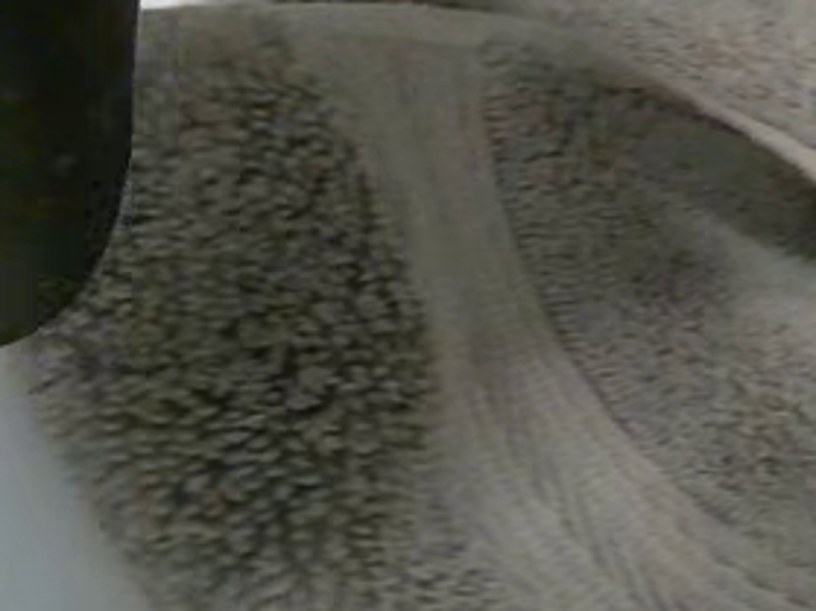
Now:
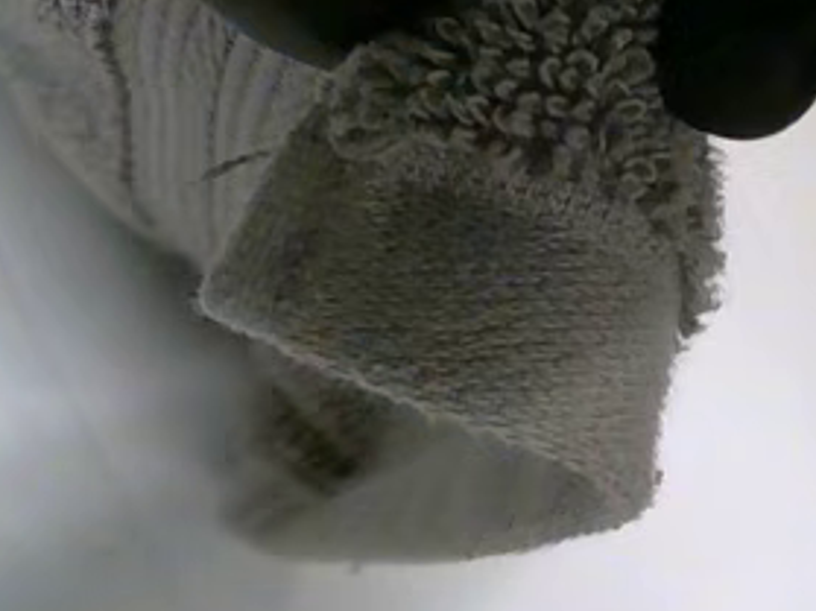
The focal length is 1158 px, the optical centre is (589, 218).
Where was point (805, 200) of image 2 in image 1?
out of view
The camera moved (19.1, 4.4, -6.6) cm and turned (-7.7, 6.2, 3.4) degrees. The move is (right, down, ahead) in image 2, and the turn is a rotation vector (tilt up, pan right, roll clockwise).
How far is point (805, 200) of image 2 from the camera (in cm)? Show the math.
In image 1: out of view, so can't triangulate
Estimated depth ≈ 65.1 cm
